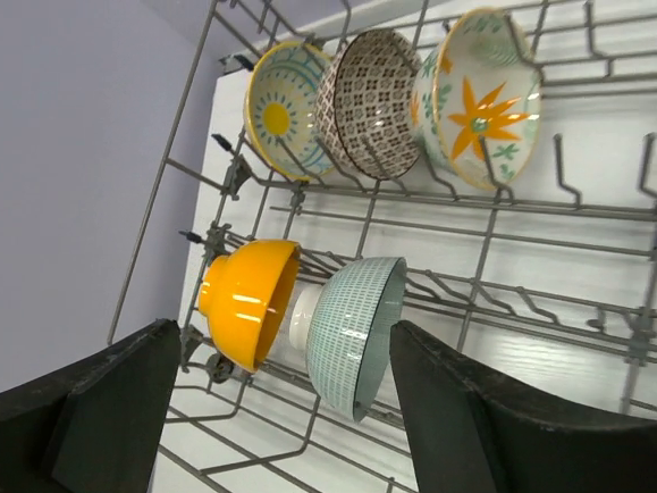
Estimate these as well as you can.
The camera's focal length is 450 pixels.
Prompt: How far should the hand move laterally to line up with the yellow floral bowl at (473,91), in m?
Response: right by 0.147 m

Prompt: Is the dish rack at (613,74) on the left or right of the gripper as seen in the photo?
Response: right

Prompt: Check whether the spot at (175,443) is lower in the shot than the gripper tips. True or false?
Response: true

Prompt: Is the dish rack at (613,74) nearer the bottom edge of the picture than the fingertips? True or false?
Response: false

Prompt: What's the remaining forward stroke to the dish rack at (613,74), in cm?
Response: 24.5 cm

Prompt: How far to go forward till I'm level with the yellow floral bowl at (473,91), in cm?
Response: 25.5 cm

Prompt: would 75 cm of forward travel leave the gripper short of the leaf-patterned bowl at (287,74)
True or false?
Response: false

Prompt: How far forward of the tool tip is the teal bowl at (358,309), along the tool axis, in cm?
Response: 6.5 cm

